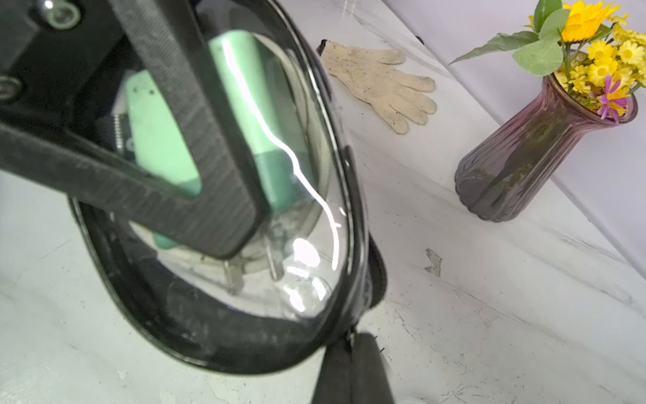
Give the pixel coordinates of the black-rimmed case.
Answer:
(307, 283)

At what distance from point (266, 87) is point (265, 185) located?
0.022m

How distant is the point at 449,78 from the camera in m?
0.623

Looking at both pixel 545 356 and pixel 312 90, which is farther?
pixel 545 356

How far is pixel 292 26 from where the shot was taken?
0.277 ft

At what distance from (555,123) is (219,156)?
1.279ft

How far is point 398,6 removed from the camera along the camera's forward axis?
70.2 centimetres

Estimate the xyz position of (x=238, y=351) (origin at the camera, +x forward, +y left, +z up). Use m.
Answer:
(0.099, 0.021, -0.035)

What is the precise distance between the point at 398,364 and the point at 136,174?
37.1cm

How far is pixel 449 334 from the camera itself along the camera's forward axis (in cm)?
41.8

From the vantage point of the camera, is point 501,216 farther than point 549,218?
No

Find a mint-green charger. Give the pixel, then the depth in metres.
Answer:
(163,139), 0.087 metres

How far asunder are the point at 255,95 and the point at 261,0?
0.023 m

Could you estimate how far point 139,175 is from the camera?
3.36 inches

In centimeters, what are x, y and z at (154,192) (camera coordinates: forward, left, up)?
(8.3, 3.7, 0.3)

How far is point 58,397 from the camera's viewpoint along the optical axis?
335mm

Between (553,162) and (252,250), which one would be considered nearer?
(252,250)

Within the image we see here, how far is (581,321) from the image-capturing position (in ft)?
1.491

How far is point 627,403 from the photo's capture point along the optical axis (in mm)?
420
